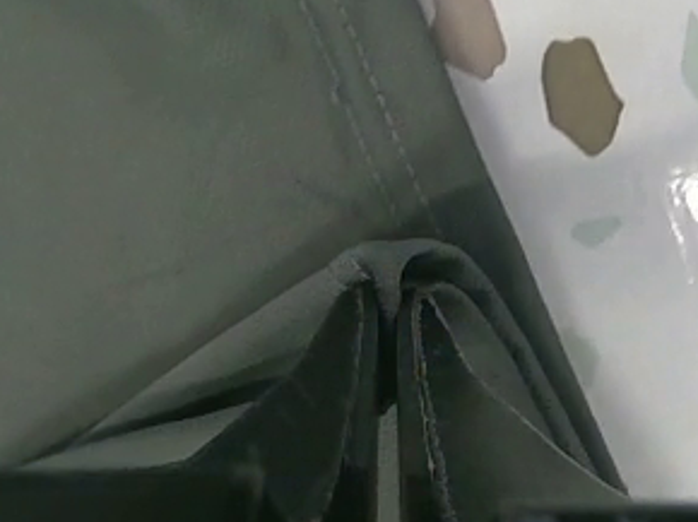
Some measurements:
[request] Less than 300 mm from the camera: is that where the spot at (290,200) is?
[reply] yep
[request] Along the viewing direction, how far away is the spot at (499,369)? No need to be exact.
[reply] Its depth is about 17 cm.
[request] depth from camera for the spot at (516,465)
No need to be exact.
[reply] Approximately 8 cm.
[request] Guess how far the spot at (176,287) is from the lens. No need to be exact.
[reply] 19 cm.
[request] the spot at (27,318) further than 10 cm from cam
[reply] yep
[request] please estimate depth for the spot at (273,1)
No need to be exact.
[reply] Its depth is about 16 cm.
